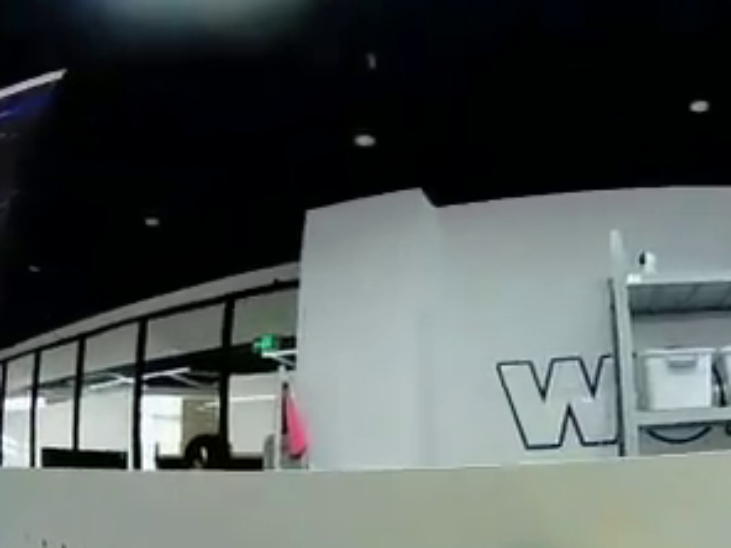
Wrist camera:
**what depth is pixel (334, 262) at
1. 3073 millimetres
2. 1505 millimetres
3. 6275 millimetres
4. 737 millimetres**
1

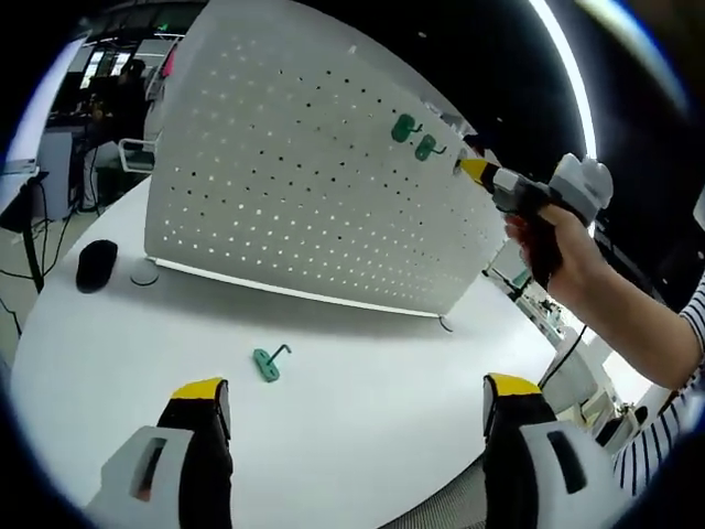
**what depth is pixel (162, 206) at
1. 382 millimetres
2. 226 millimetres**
2

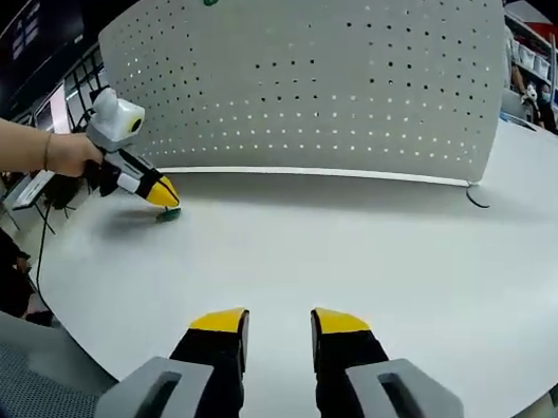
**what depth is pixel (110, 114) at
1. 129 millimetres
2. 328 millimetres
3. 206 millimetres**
3

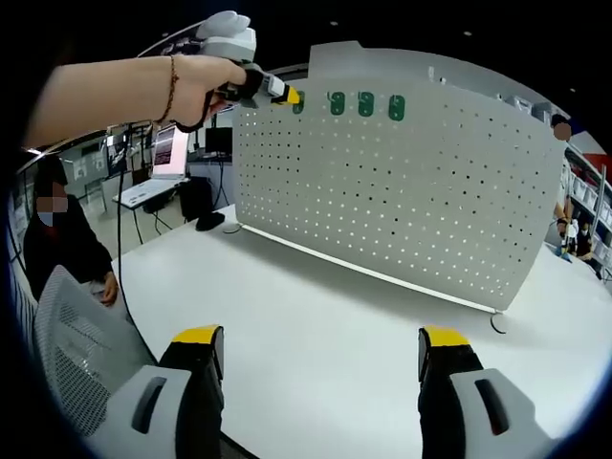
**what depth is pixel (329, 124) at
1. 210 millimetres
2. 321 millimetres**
2

